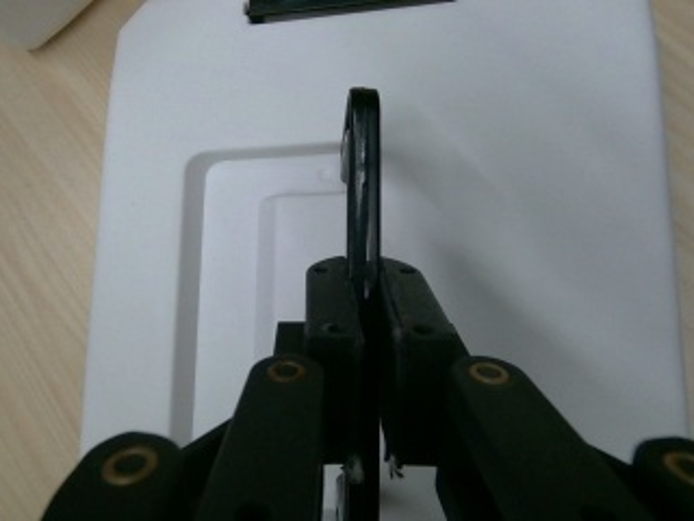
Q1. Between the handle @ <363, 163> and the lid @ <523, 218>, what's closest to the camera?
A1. The handle

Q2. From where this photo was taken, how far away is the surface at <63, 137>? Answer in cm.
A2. Approximately 20.2 cm

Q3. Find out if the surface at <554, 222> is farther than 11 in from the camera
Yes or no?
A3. No

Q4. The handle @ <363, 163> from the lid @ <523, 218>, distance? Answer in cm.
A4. Approximately 5.3 cm

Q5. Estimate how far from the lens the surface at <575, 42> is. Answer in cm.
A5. Approximately 12.7 cm

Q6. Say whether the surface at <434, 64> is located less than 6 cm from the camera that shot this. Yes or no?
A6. No

